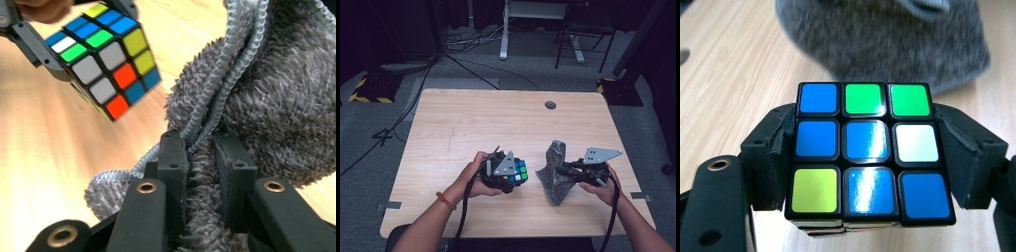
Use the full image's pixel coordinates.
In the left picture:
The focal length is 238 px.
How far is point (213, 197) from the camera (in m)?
0.083
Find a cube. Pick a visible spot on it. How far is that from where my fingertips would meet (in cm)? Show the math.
Where the fingertips would meet: at (195, 149), depth ~ 11.2 cm
Cube: at (103, 58), depth ~ 15.1 cm
Forward = object depth - fingertip depth = 15.1 - 11.2 = 3.9 cm
Right of the fingertips ~ -5.6 cm
Down from the fingertips ~ -5.5 cm
Total distance = sqrt(forward**2 + right**2 + down**2) = sqrt(3.9**2 + (-5.6)**2 + (-5.5)**2) = 8.8 cm
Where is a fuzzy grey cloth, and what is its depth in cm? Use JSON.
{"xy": [295, 103], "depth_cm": 8.6}
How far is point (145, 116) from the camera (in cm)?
26.6
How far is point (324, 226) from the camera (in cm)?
5.4
